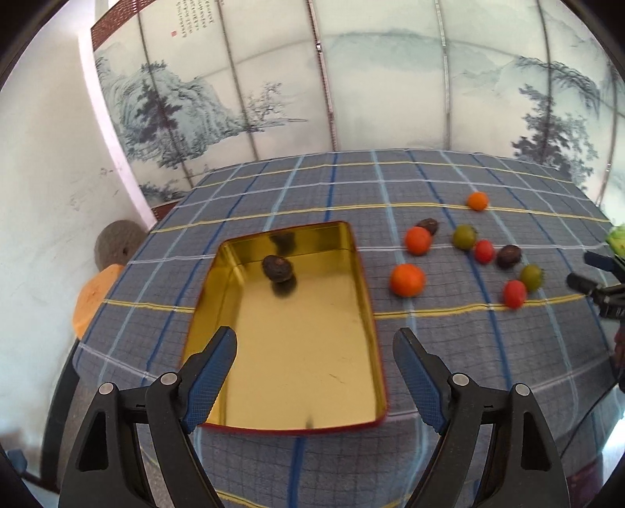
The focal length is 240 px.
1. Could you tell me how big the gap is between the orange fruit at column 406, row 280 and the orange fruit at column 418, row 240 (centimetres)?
5
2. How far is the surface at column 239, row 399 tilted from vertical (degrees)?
89
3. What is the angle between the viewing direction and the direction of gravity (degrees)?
49
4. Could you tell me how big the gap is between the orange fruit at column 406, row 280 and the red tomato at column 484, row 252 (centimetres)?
9
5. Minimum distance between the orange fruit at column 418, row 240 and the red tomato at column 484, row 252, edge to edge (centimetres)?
6
